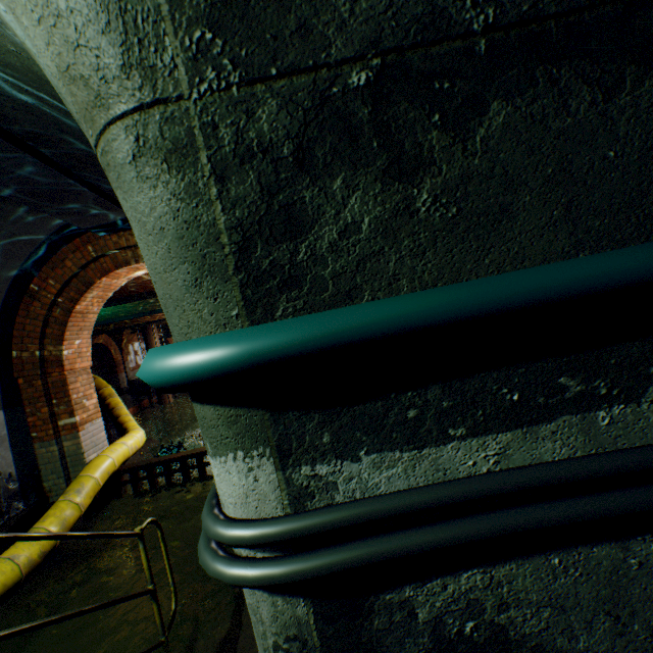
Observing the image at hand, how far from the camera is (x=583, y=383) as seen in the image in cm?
88

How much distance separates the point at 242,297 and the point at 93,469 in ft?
20.4

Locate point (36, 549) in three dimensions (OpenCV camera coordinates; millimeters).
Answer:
(-3643, 2798, 4098)

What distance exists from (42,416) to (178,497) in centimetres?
264

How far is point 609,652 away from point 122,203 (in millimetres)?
1865

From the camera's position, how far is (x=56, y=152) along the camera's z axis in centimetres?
326

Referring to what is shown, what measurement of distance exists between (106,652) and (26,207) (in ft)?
16.5

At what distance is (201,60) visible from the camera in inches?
29.3

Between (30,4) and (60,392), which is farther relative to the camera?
(60,392)

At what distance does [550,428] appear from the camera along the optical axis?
892 millimetres

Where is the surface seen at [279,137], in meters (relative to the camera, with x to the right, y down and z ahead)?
(-0.11, -0.46, 0.79)

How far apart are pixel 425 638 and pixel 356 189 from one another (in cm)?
125

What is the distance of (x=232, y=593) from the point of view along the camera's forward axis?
3.24m

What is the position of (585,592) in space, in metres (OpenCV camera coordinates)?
(0.73, 0.75, 0.92)

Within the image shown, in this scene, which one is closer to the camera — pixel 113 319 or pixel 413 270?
pixel 413 270

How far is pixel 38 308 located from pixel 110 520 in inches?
144

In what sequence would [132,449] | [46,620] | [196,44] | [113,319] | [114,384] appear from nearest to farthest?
[196,44]
[46,620]
[132,449]
[113,319]
[114,384]

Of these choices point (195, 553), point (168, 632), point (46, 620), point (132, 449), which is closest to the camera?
point (46, 620)

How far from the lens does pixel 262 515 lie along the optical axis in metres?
0.91

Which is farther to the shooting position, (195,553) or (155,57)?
(195,553)

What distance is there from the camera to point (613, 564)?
92 centimetres

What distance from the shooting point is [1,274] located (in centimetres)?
477

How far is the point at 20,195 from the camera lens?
12.2 ft
